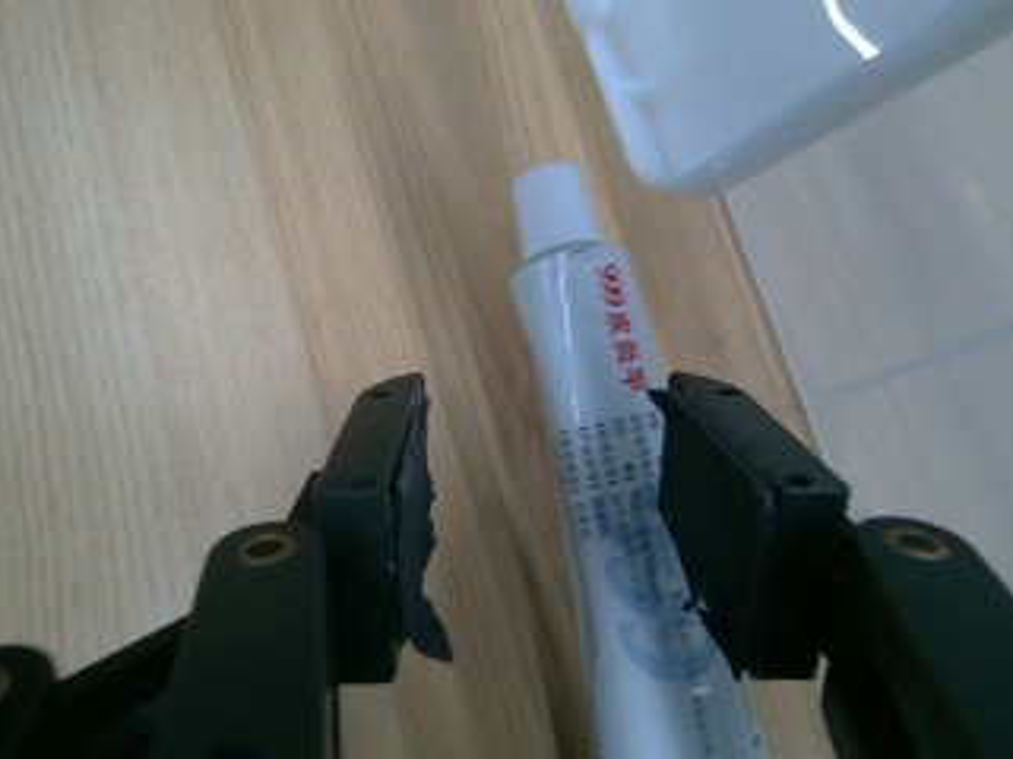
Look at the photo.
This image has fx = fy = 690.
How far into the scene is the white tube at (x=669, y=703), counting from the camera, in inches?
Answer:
~3.7 inches
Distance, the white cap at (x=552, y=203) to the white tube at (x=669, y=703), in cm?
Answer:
~7.4 centimeters
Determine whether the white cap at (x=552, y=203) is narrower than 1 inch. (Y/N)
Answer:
Y
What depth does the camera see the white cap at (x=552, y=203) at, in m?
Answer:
~0.103 meters
